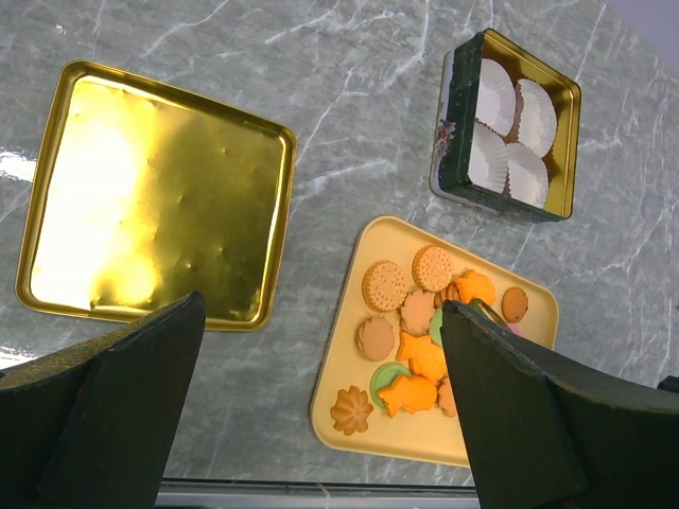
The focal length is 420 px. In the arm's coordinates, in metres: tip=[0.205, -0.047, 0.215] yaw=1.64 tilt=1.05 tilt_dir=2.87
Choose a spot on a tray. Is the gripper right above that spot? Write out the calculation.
Tray: at (161, 191)
Where the gripper would land: (202, 295)
Offset right in the image ≈ -0.034 m
Offset up in the image ≈ 0.079 m
Image right, in the arm's axes = (cos(yaw), sin(yaw)) = (cos(1.64), sin(1.64)) = (-0.069, 0.998)
Image up, in the arm's axes = (-sin(yaw), cos(yaw)) = (-0.998, -0.069)
Move = offset right × image right + offset up × image up = -0.034 × (-0.069, 0.998) + 0.079 × (-0.998, -0.069) = (-0.076, -0.039) m
New position = tip + move = (0.205, -0.047) + (-0.076, -0.039) = (0.129, -0.086) m
Distance to move = √((-0.076)² + (-0.039)²) = 0.085 m
Lined up (within 0.02 m)? 0.085 ≥ 0.02, so no
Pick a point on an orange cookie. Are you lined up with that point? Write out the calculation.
Orange cookie: at (383, 285)
Where the gripper would land: (202, 295)
Offset right in the image ≈ 0.164 m
Offset up in the image ≈ 0.010 m
Image right, in the arm's axes = (cos(yaw), sin(yaw)) = (cos(1.64), sin(1.64)) = (-0.069, 0.998)
Image up, in the arm's axes = (-sin(yaw), cos(yaw)) = (-0.998, -0.069)
Move = offset right × image right + offset up × image up = 0.164 × (-0.069, 0.998) + 0.010 × (-0.998, -0.069) = (-0.021, 0.163) m
New position = tip + move = (0.205, -0.047) + (-0.021, 0.163) = (0.184, 0.116) m
Distance to move = √((-0.021)² + 0.163²) = 0.164 m
Lined up (within 0.02 m)? 0.164 ≥ 0.02, so no
